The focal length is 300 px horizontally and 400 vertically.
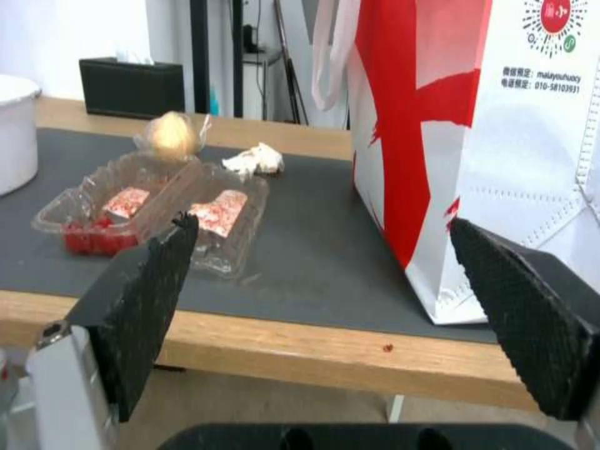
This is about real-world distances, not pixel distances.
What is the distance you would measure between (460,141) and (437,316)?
0.390 ft

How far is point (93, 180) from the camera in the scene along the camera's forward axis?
1.190ft

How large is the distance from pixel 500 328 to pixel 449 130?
0.601 feet

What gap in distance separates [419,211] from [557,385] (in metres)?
0.22

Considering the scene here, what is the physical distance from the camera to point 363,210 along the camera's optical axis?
454 millimetres

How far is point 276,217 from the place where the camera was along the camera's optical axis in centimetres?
41.7

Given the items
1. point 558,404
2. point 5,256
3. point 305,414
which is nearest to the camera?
point 558,404

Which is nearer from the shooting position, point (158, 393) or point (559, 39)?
point (559, 39)

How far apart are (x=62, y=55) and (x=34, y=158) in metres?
0.56

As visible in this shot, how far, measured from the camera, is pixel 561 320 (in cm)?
7.3

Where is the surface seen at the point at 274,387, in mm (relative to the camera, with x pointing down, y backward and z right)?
(479, -1173, -106)

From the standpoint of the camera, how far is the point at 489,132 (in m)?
0.24

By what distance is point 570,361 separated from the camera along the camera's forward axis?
0.233ft

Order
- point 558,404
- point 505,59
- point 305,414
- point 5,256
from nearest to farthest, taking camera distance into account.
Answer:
point 558,404
point 505,59
point 5,256
point 305,414

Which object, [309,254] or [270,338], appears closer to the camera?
[270,338]

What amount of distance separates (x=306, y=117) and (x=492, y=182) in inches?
113.35

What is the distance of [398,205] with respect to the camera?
309 millimetres

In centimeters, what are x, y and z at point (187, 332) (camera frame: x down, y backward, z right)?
(6.8, -25.0, -9.5)

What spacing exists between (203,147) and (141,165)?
176mm

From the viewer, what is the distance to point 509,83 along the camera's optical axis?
23.4 centimetres

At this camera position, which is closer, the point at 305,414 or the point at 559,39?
the point at 559,39

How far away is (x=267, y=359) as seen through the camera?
9.61 inches

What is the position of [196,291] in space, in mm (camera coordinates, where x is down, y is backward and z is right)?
(50, -292, -102)
